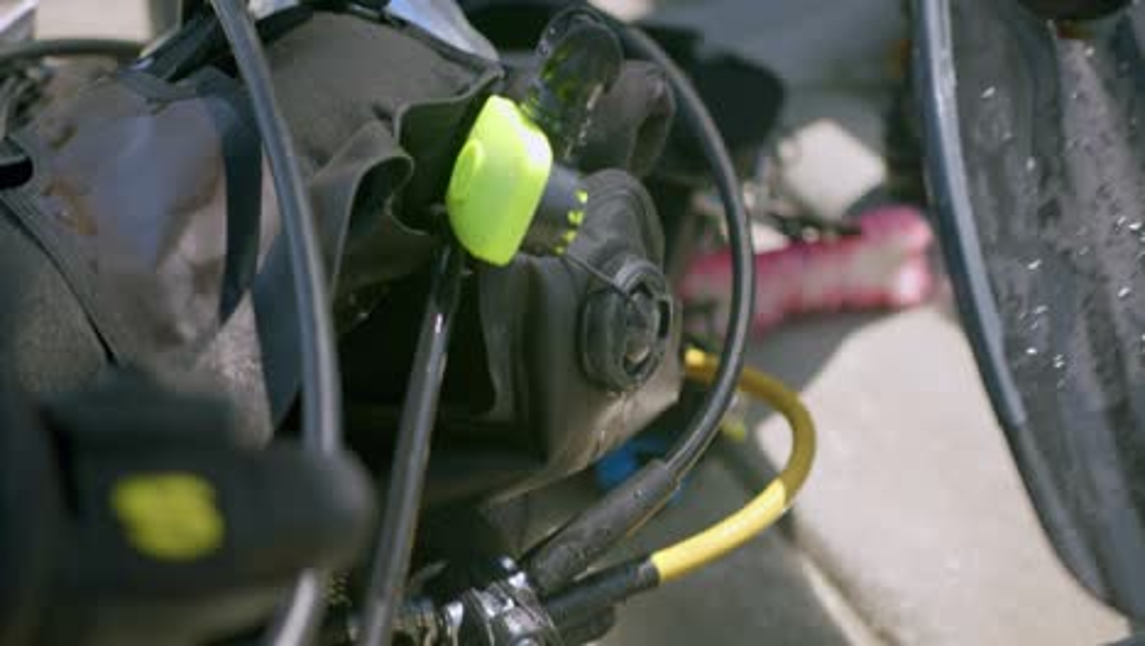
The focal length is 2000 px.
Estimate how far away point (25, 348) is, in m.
0.77
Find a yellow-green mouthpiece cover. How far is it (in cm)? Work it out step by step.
Position in the image: (497, 182)
Opposite edges: (485, 260), (515, 103)
Apparent size = √((515 - 485)² + (260 - 103)²) = 160 px
True size ≈ 6.5 cm
Depth = focal length × true size / apparent size = 2000 × 6.5 / 160 = 81.2 cm
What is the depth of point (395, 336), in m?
0.88
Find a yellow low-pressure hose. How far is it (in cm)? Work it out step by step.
Position in the image: (767, 497)
Opposite edges: (681, 576), (781, 385)
Apparent size = √((781 - 681)² + (576 - 385)²) = 216 px
True size ≈ 10.3 cm
Depth = focal length × true size / apparent size = 2000 × 10.3 / 216 = 95.4 cm
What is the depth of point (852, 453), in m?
1.22
